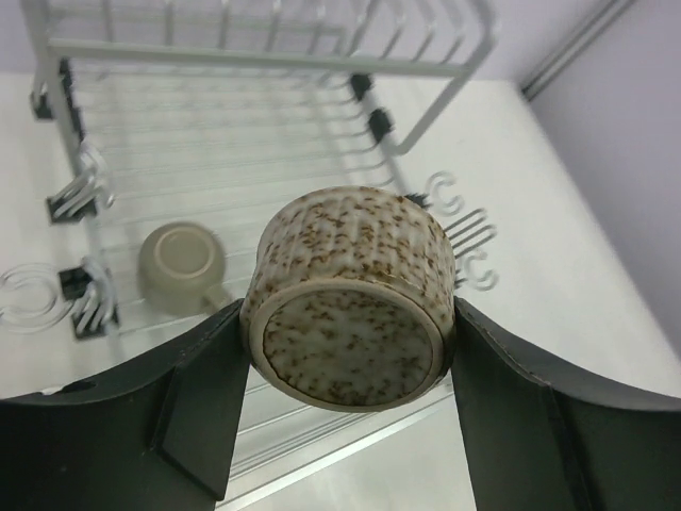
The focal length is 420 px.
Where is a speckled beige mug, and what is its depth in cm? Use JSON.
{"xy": [348, 308], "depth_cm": 11.6}
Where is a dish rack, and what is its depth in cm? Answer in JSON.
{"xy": [206, 112], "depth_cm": 47.1}
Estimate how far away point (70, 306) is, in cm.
28.9
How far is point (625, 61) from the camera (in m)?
0.643
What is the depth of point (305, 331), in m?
0.122
